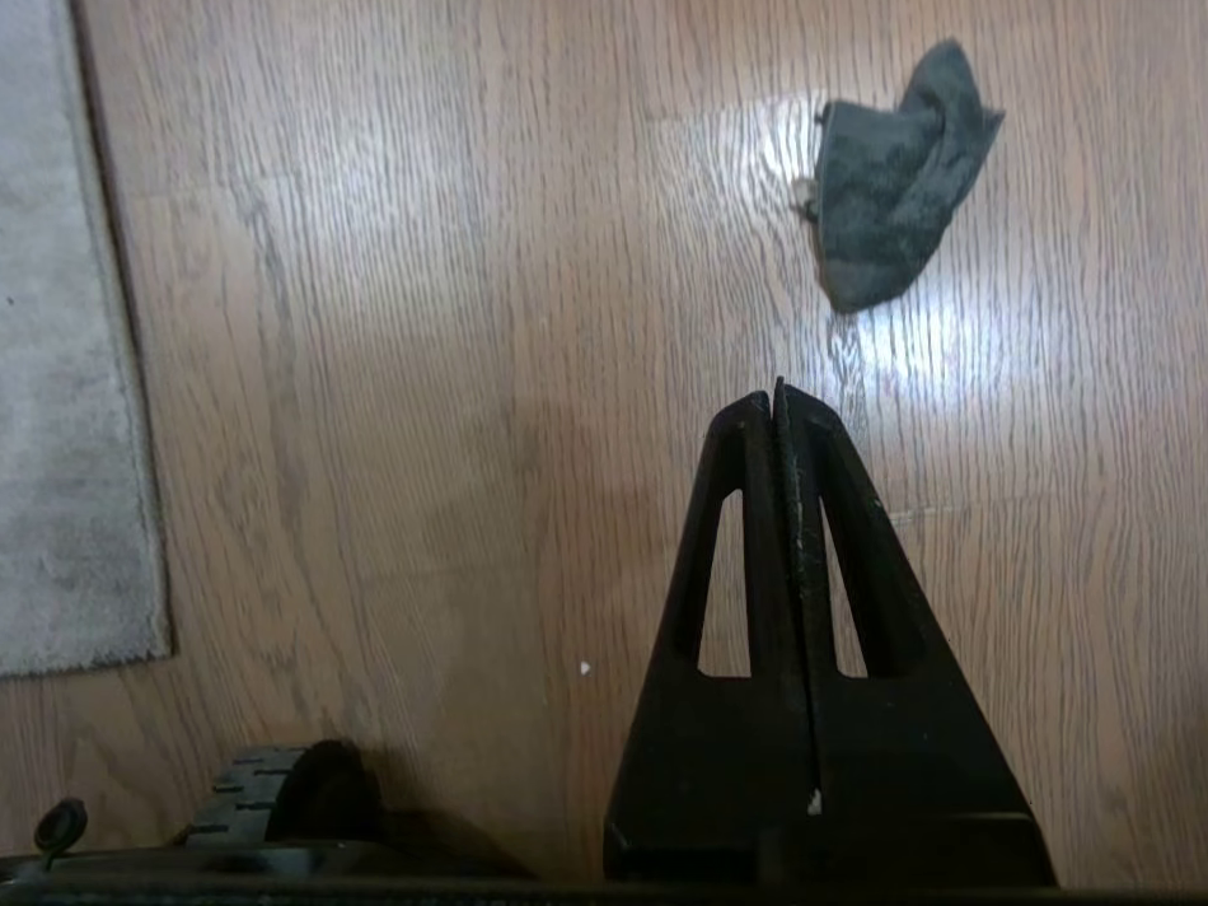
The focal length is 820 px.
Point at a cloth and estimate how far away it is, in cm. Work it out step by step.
Pixel: (895, 181)
Edge pixels: (861, 105), (937, 248)
Size in pixels = √((937 - 861)² + (248 - 105)²) = 162 px
Actual size ≈ 10.4 cm
Depth = focal length × actual size / size in pixels = 820 × 10.4 / 162 = 52.6 cm
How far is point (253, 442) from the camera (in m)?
0.601
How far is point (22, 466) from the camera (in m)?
0.598
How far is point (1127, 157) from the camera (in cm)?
56.0
